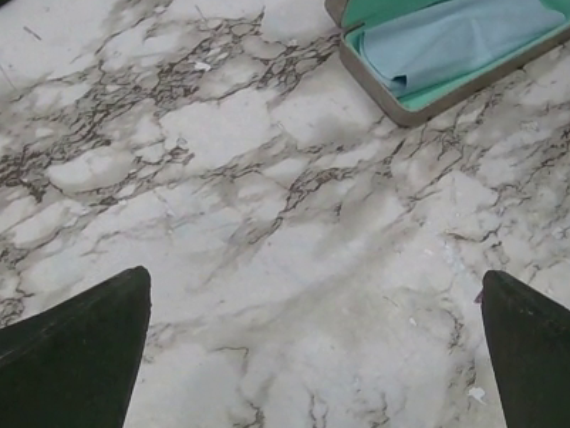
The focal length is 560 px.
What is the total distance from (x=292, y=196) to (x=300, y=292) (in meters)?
0.050

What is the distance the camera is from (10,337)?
0.335 feet

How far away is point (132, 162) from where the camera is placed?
288mm

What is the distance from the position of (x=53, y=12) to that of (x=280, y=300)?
0.209m

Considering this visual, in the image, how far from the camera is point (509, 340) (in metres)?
0.121

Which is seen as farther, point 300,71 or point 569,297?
point 300,71

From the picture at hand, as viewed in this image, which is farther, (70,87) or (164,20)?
(164,20)

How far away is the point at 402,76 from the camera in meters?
0.300

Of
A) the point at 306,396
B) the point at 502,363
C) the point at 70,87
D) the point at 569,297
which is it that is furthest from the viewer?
the point at 70,87

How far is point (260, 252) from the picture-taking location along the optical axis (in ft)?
0.896

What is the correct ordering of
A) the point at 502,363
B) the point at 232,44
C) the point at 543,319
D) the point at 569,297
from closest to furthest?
the point at 543,319 < the point at 502,363 < the point at 569,297 < the point at 232,44

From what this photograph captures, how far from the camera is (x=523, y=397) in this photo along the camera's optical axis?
0.366 ft

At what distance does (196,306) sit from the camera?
0.260 meters

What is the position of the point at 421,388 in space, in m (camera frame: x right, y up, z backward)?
(0.063, -0.080, -0.250)

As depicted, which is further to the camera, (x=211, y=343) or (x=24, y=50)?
(x=24, y=50)

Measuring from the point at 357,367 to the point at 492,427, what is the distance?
0.221 feet

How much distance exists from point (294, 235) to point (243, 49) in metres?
0.118

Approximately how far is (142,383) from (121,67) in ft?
0.553

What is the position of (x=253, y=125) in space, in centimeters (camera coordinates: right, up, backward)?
(-1.6, 4.7, -30.3)

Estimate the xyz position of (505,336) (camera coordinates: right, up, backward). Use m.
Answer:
(0.051, -0.028, -0.125)

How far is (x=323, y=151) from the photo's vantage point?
0.299 metres

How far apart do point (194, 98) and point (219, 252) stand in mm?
90

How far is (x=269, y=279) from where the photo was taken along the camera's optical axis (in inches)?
10.54
